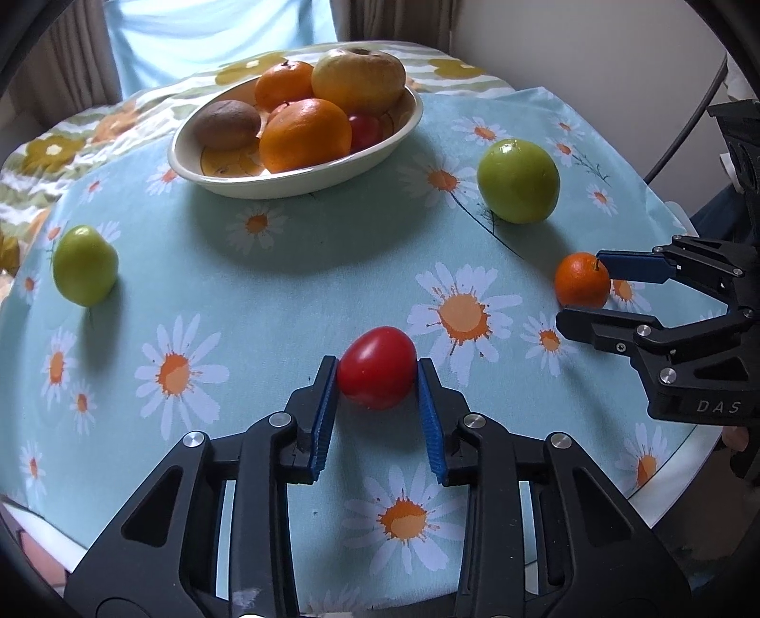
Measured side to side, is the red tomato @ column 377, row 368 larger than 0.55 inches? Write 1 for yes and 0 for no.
1
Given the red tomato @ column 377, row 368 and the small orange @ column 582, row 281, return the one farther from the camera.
The small orange
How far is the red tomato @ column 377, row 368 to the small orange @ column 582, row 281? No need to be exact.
4 inches
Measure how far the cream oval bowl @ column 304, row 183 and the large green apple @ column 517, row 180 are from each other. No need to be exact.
5 inches
